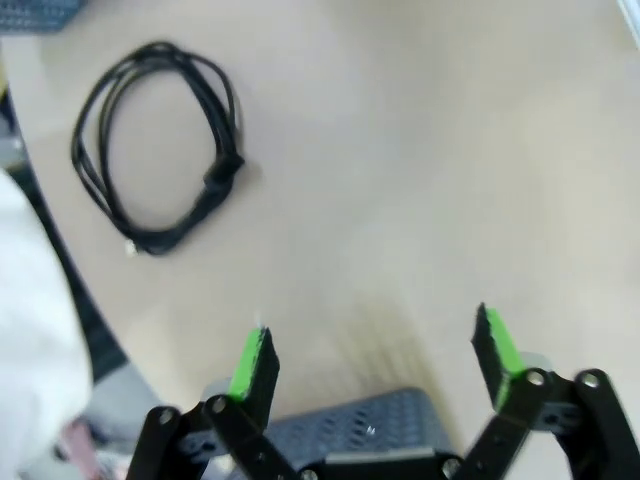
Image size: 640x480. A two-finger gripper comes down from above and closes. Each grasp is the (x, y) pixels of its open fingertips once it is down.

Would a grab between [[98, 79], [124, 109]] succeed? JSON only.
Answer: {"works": true}

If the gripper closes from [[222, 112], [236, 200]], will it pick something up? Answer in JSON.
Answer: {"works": false, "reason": "slips"}

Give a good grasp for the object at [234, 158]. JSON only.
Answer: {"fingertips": [[196, 186], [227, 217]]}

